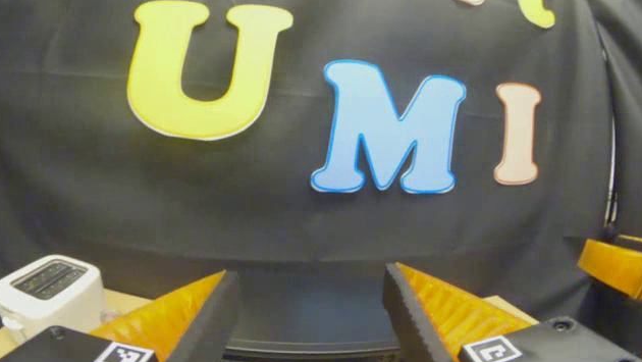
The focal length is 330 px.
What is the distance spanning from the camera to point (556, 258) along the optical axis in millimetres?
866

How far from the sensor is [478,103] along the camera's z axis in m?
0.732

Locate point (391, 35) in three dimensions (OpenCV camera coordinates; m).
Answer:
(0.167, -0.370, 0.659)

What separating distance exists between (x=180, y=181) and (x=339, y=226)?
358 millimetres

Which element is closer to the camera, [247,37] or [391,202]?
[247,37]

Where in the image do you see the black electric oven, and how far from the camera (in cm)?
[312,352], 35.7 cm

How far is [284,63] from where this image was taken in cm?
63.5

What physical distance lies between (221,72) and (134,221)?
41.4 centimetres

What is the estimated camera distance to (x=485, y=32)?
0.693m

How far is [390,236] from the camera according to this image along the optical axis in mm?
743

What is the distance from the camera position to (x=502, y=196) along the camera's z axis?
0.789m

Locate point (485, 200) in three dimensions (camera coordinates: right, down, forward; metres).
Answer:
(0.430, 0.072, 0.781)

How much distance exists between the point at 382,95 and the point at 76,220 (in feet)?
2.542

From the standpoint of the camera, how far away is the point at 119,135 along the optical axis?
58.3 cm

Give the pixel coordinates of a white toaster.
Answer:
[48,290]

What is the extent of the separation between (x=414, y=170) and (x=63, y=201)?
0.819 meters

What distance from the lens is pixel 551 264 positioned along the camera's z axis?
0.865 metres

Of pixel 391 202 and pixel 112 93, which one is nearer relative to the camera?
pixel 112 93
